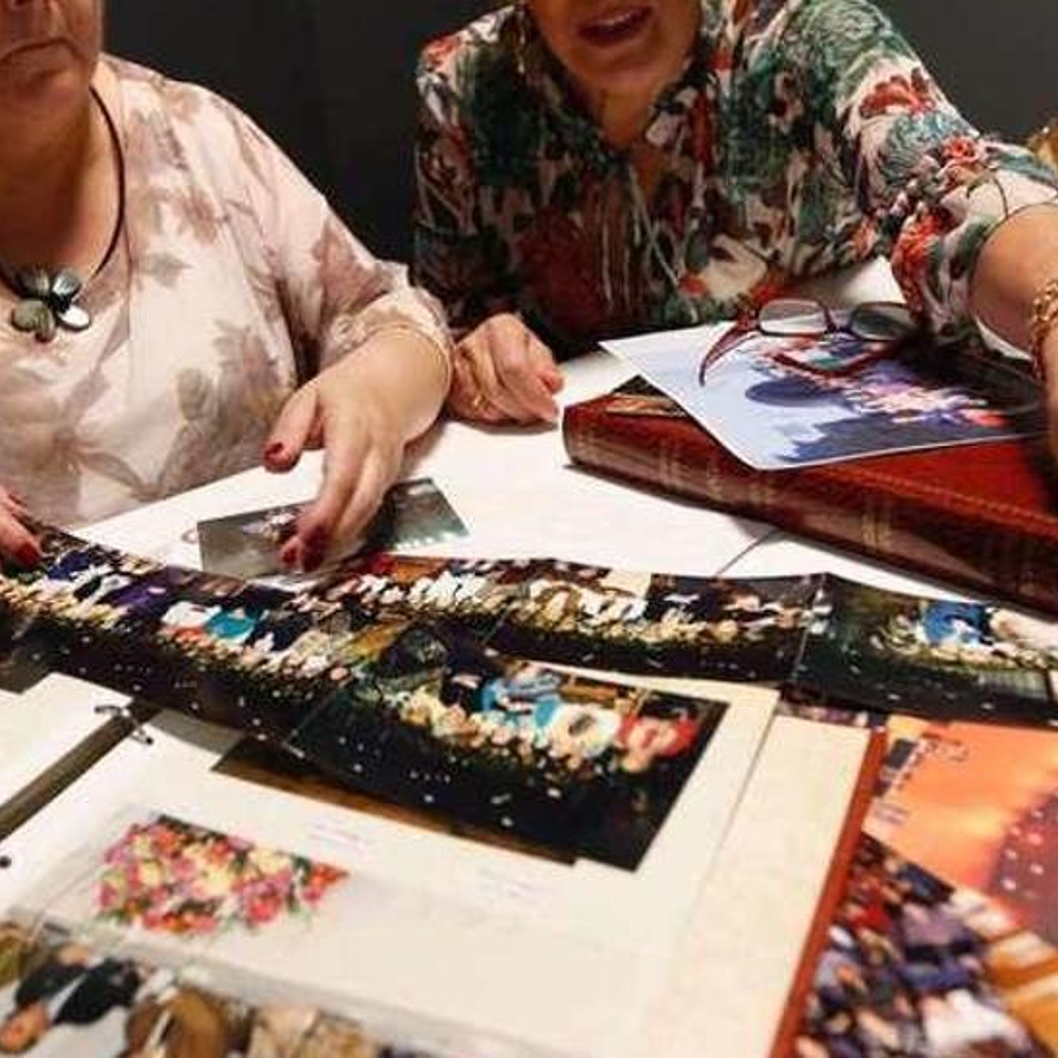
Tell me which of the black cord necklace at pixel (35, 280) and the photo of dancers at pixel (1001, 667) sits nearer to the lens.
the photo of dancers
